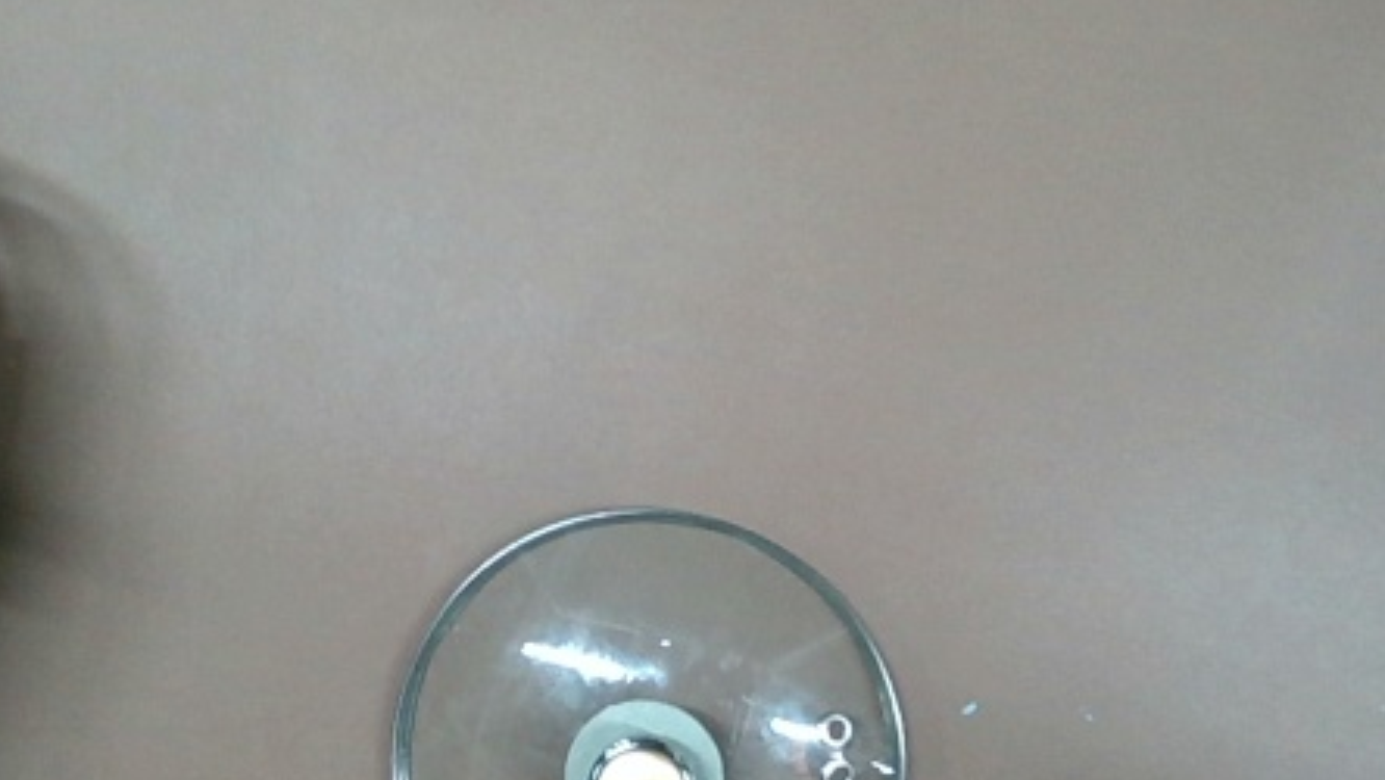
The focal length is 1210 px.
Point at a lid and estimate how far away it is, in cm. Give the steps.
Position in the image: (650, 722)
Endpoints: (397, 761), (903, 761)
Size in pixels = 903 − 397 = 506 px
Actual size ≈ 23.9 cm
Distance = focal length × actual size / size in pixels = 1210 × 23.9 / 506 = 57.2 cm
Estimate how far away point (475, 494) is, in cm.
57.3
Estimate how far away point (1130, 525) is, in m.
0.557
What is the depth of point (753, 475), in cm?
56.5
